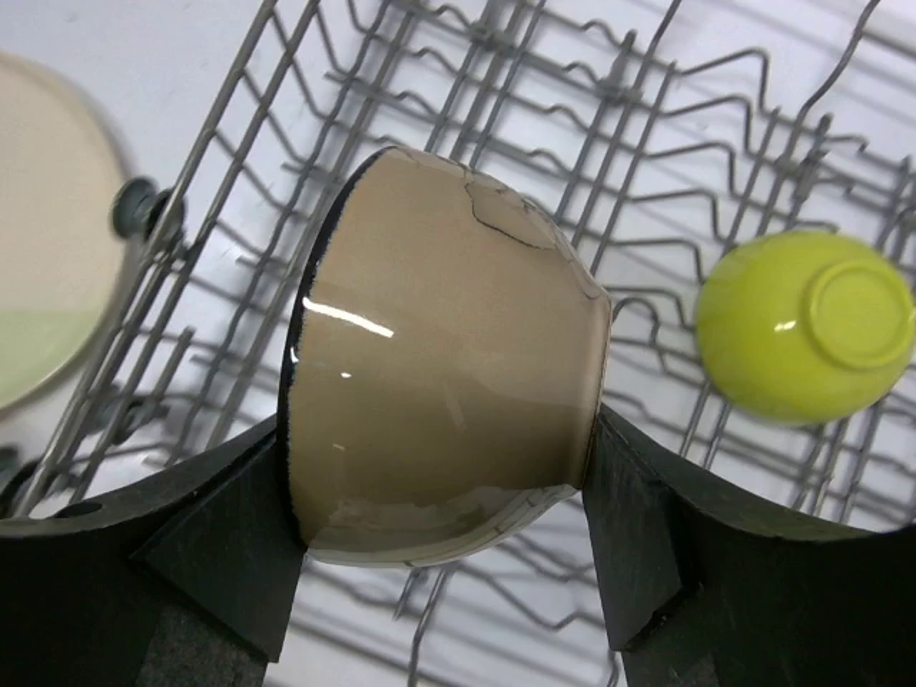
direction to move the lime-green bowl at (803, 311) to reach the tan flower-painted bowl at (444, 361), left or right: left
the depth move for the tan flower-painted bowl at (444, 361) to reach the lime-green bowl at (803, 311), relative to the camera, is farther
